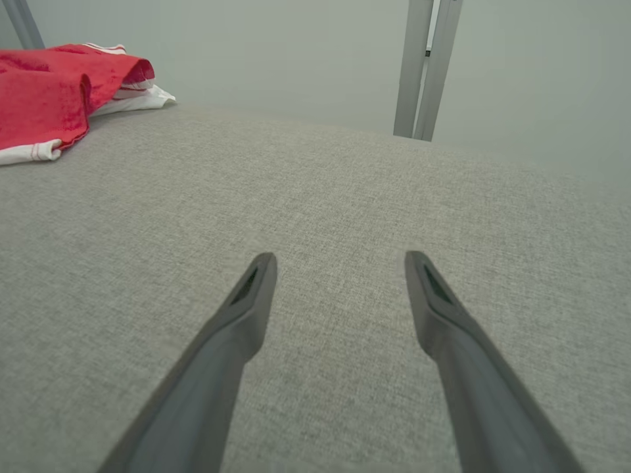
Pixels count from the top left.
**Give me the range from the camera to the spot at pixel (336, 113).**
652 millimetres

**How far is the spot at pixel (517, 320) from the spot at pixel (378, 261)?**
67 millimetres

**Distance of the spot at pixel (317, 165) from the lens?**
249 millimetres

**What's the difference between how far the spot at pixel (334, 84) is and how far the spot at pixel (516, 359) is from the camera?**
496 millimetres

**Estimate the true distance between the spot at pixel (203, 369) and the spot at pixel (336, 113).**
650 millimetres

**how much farther is the spot at pixel (378, 261) compared to the spot at pixel (517, 320)**
28 millimetres

**what depth is the spot at pixel (203, 369) at**
67 millimetres

